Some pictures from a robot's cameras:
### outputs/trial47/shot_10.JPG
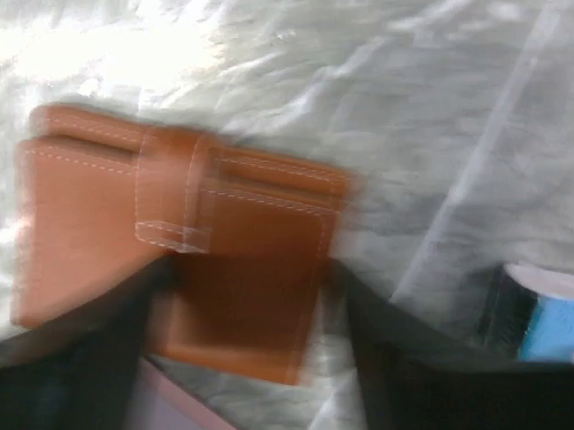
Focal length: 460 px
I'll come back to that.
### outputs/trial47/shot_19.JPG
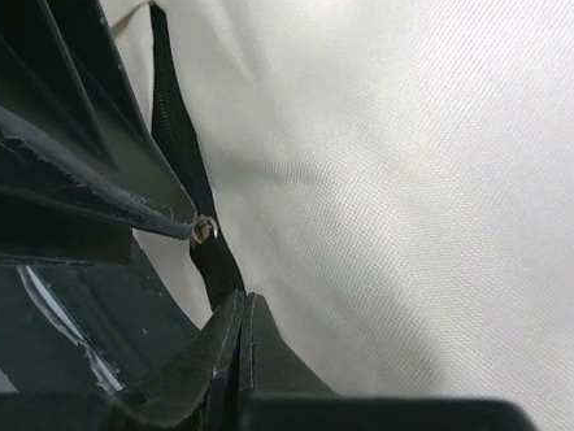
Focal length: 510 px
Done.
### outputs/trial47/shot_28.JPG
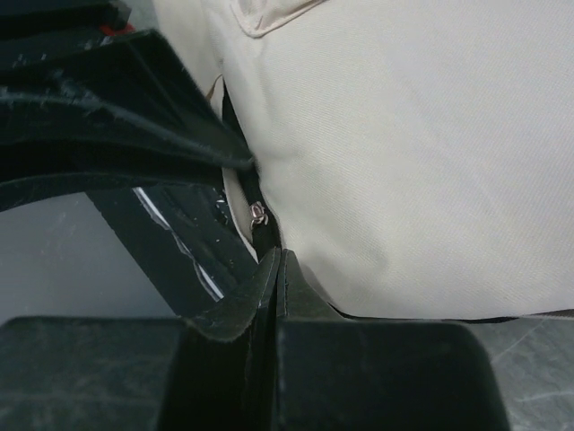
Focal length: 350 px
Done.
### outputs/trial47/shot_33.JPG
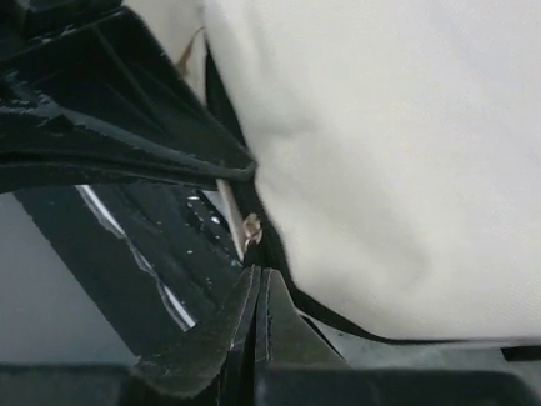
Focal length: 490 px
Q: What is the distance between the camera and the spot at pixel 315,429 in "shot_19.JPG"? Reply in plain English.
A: Seen from the camera, the spot at pixel 315,429 in "shot_19.JPG" lies at a depth of 3 centimetres.
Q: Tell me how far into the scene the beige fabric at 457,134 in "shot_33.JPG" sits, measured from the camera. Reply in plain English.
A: By my estimate, the beige fabric at 457,134 in "shot_33.JPG" is 14 centimetres from the camera.
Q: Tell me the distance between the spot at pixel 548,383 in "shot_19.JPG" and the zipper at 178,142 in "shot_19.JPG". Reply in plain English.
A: The spot at pixel 548,383 in "shot_19.JPG" and the zipper at 178,142 in "shot_19.JPG" are 13 centimetres apart.
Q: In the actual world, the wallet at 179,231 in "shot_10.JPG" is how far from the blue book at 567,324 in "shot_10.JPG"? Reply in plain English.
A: Taking depth into account, the wallet at 179,231 in "shot_10.JPG" and the blue book at 567,324 in "shot_10.JPG" are 12 centimetres apart.
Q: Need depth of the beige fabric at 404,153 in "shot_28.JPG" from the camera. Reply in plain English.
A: The beige fabric at 404,153 in "shot_28.JPG" lies at roughly 14 centimetres from the camera.
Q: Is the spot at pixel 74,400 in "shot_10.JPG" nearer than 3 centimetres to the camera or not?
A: No
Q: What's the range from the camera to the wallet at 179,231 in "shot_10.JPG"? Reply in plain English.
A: The wallet at 179,231 in "shot_10.JPG" appears at a camera distance of 13 centimetres.
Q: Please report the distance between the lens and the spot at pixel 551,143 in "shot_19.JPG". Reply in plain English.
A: The distance between the lens and the spot at pixel 551,143 in "shot_19.JPG" is 14 centimetres.
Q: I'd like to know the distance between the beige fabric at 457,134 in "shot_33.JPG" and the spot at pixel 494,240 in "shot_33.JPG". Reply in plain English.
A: The distance from the beige fabric at 457,134 in "shot_33.JPG" to the spot at pixel 494,240 in "shot_33.JPG" is 3 centimetres.
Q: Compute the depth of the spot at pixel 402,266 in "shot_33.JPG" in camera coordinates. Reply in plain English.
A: The image puts the spot at pixel 402,266 in "shot_33.JPG" at a depth of 14 centimetres.
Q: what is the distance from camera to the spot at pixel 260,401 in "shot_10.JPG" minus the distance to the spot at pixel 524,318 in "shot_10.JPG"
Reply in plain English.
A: Subtracting the depth of the spot at pixel 524,318 in "shot_10.JPG" from that of the spot at pixel 260,401 in "shot_10.JPG" gives 4 centimetres.
